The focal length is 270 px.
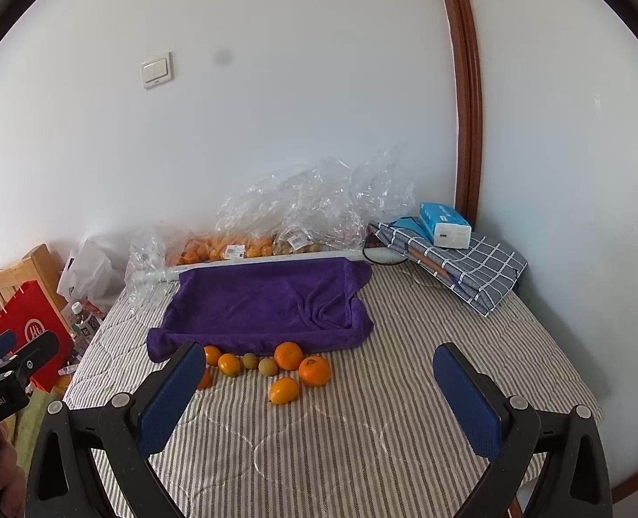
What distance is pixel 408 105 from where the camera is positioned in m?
0.595

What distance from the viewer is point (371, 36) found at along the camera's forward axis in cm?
49.8

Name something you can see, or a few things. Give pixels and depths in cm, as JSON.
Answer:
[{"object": "fruits", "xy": [270, 365], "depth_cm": 35.4}, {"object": "towel", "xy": [266, 305], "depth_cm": 48.2}]

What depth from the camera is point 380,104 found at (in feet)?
1.940

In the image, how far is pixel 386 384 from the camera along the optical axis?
33.0 cm

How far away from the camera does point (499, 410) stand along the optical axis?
0.060 metres

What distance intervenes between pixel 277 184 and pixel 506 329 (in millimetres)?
592

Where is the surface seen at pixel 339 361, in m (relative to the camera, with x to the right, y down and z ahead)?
(0.030, 0.148, 0.373)

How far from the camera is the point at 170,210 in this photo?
0.668 meters

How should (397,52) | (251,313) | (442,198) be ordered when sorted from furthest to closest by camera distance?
(442,198), (397,52), (251,313)

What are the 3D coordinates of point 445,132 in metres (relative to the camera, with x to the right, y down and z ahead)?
(0.349, -0.354, 0.633)

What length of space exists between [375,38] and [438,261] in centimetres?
56.3

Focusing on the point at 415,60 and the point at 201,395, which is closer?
the point at 201,395

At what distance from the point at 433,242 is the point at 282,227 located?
1.155ft

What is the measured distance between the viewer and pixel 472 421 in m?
0.069

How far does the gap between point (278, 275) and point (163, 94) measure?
55.3 centimetres

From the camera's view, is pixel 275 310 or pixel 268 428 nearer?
pixel 268 428

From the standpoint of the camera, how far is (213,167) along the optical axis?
62.9cm
